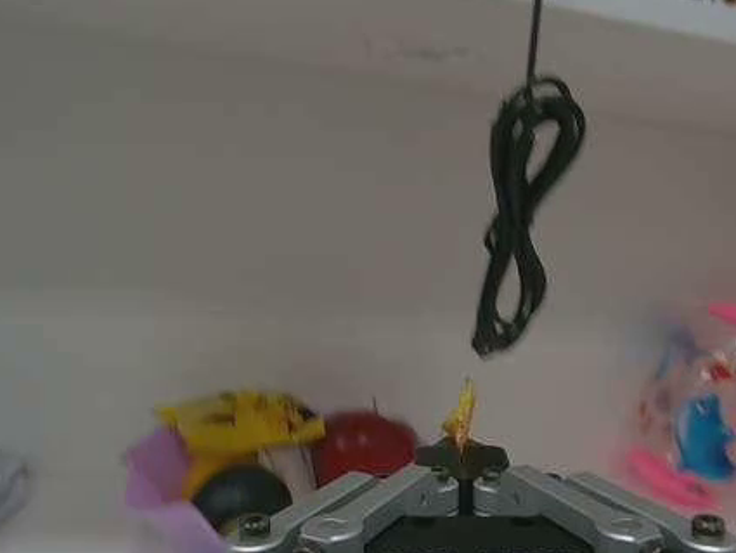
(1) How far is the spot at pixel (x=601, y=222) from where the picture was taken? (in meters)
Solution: Maybe 0.585 metres.
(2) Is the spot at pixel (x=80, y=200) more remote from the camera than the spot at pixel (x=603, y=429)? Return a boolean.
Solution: False
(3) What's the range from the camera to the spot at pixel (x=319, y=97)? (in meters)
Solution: The camera is 0.533 metres from the spot at pixel (x=319, y=97).
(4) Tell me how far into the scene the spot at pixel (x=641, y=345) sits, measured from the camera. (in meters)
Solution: It's about 0.606 metres away.
